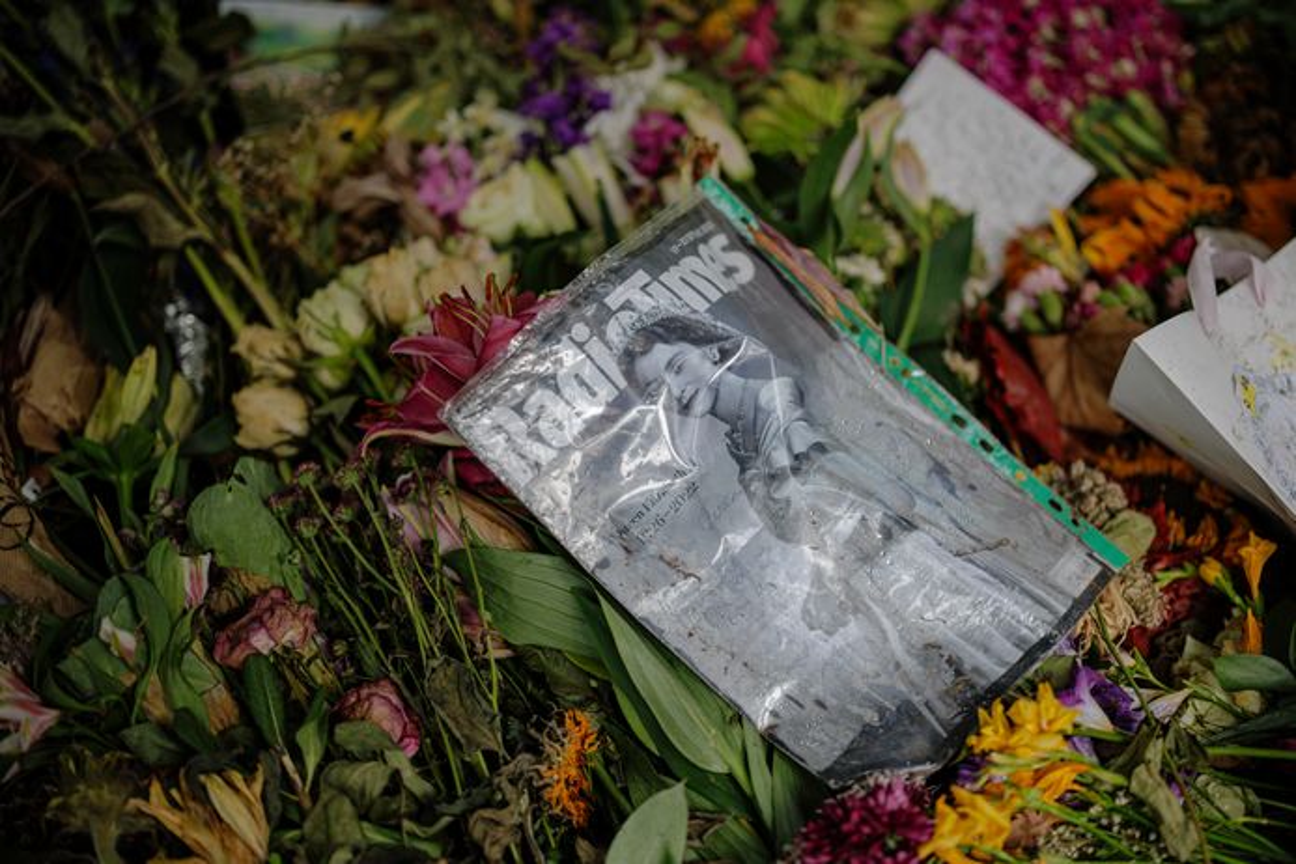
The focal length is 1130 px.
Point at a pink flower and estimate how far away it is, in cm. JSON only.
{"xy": [450, 359], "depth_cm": 50.2}
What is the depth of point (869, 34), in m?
0.885
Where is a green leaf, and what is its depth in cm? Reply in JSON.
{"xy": [678, 700], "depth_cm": 49.5}
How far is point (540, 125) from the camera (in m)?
0.792
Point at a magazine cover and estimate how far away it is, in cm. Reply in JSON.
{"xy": [775, 497], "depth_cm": 48.1}
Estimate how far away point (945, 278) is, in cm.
69.7
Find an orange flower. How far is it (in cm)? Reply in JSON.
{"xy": [1143, 215], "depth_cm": 72.6}
